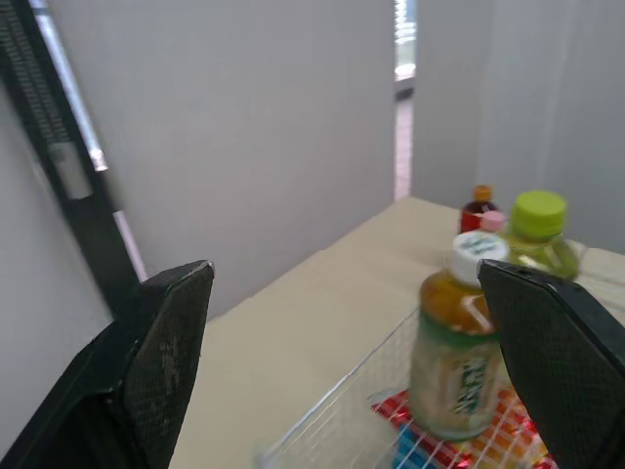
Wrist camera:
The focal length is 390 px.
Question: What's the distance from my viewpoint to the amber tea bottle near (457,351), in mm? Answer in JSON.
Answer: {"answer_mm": 225}

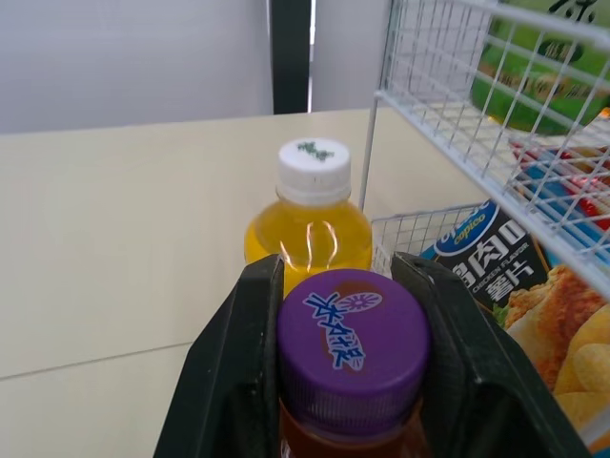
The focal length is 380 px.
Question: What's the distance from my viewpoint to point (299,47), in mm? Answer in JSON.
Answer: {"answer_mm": 643}

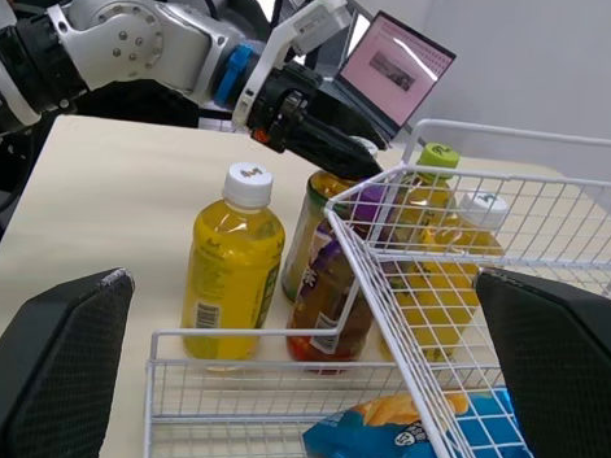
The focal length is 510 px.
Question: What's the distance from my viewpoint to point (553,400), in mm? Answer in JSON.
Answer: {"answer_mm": 80}

